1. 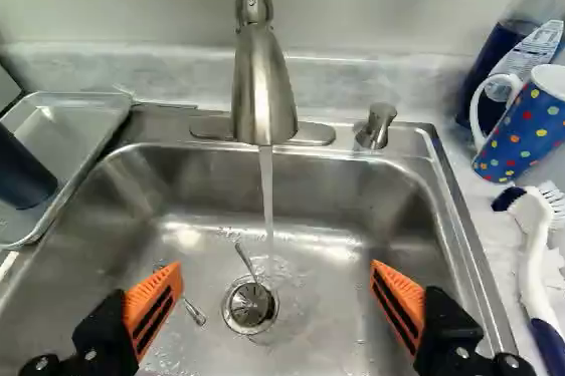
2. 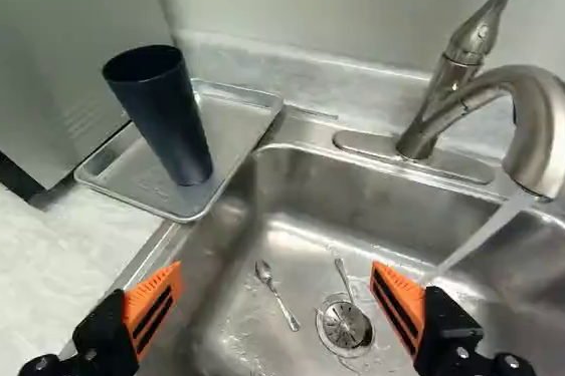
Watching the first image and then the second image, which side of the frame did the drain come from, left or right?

Left.

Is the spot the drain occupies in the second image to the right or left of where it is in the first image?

Right.

